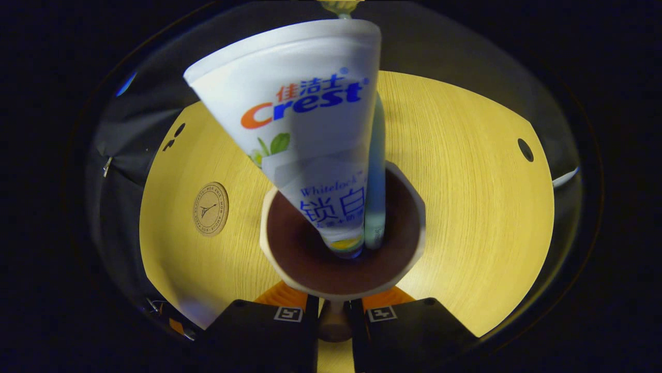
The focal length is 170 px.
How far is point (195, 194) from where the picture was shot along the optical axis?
222 millimetres

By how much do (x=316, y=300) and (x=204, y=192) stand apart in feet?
0.834

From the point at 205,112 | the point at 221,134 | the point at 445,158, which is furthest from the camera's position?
the point at 205,112

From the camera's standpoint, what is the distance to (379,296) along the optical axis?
0.080 metres

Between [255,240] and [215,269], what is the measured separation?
10.4 cm

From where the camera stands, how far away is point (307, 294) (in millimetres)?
86

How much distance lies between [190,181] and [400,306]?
1.190 feet

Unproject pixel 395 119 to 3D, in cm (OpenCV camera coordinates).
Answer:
(8.7, -11.0, 19.5)

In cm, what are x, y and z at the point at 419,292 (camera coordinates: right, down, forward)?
(9.7, 12.6, 13.1)

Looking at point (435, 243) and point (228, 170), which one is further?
point (228, 170)

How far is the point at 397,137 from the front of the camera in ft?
0.615

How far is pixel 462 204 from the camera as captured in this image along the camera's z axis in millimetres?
150

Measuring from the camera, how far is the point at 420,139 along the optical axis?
0.594ft

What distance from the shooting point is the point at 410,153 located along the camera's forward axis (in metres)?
0.178

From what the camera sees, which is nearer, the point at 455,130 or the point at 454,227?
the point at 454,227

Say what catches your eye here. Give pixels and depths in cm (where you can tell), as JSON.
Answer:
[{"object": "cup", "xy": [341, 287]}, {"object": "coaster", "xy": [210, 209], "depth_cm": 20.5}, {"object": "toothpaste", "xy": [305, 129]}, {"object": "toothbrush", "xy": [376, 171]}]

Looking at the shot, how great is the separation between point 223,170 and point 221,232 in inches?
4.26

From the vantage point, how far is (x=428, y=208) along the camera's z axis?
15.7cm
